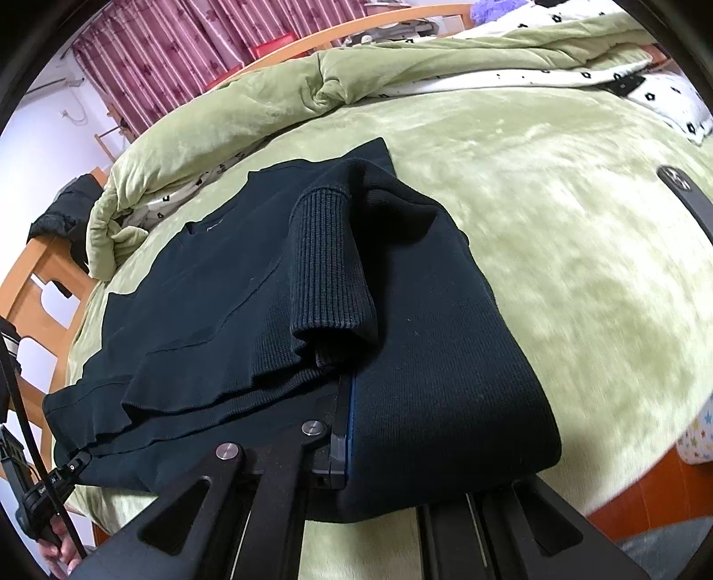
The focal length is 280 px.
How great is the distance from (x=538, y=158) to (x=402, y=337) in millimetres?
252

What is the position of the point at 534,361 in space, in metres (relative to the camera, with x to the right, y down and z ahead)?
(0.090, 0.030, 0.122)

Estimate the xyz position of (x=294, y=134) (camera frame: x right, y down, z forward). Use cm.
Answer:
(-15.0, -37.9, 51.6)

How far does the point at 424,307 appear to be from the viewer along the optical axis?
10.7 cm

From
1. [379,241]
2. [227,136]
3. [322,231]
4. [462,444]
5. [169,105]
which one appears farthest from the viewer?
[169,105]

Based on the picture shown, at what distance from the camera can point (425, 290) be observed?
0.113 meters

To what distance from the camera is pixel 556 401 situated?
0.350ft

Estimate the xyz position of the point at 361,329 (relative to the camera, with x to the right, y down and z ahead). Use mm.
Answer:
(0, 8, 96)

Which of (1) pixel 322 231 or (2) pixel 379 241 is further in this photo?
(2) pixel 379 241

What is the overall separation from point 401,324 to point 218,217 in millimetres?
390

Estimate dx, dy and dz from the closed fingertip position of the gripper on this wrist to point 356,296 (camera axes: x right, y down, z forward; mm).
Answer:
(-3, -40, -32)

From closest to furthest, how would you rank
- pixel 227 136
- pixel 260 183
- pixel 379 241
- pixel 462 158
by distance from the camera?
pixel 379 241
pixel 462 158
pixel 260 183
pixel 227 136

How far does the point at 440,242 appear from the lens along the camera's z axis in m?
0.130

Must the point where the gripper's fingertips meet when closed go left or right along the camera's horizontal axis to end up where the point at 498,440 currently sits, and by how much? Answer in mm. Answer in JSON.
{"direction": "right", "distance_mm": 36}

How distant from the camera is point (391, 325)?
0.107 metres

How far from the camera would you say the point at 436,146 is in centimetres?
27.8

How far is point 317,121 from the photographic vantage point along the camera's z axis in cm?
51.9

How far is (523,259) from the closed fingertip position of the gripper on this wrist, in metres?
0.126

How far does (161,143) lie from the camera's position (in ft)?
1.543

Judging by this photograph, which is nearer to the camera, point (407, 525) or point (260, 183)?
point (407, 525)

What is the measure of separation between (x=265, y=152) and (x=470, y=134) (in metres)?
0.443

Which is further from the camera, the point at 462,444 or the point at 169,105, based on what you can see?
the point at 169,105

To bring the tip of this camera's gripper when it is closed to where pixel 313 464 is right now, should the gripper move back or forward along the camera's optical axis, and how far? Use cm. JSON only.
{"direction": "back", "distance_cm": 6.2}

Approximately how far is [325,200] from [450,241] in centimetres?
6.4

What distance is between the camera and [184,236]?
382 mm

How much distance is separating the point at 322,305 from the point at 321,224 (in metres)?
0.033

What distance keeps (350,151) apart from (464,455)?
0.367 meters
